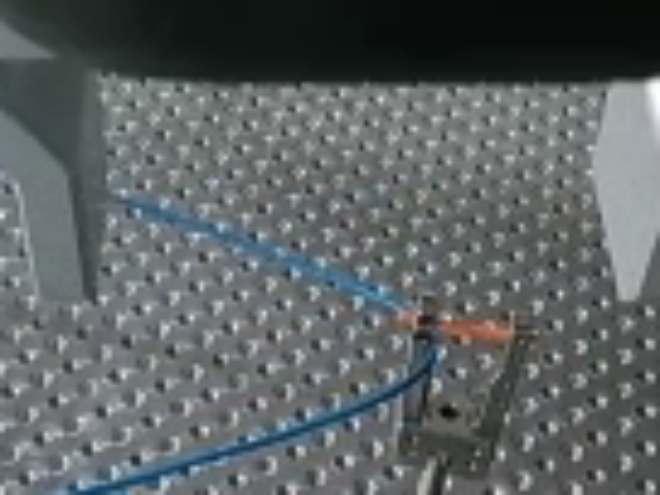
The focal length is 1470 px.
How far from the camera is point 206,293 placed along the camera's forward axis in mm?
659

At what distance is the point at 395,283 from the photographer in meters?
0.678

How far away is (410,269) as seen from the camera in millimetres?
686

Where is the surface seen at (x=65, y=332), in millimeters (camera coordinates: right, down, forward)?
(-114, 37, 633)

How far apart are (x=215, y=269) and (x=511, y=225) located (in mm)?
148

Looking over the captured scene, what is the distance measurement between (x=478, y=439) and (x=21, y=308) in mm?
256

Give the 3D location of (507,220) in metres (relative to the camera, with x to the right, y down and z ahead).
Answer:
(0.085, -0.013, 0.717)

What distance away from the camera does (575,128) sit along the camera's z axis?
0.775 m

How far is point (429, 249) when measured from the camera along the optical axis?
2.285ft

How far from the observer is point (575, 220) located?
0.722 meters

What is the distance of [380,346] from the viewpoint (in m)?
0.649

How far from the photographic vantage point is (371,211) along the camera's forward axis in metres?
0.713

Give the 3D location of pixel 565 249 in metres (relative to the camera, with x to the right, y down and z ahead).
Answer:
(0.111, 0.001, 0.706)

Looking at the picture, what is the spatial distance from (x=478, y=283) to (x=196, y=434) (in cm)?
15.9

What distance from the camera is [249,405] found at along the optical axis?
61.6 cm

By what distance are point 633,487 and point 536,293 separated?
11.0 centimetres
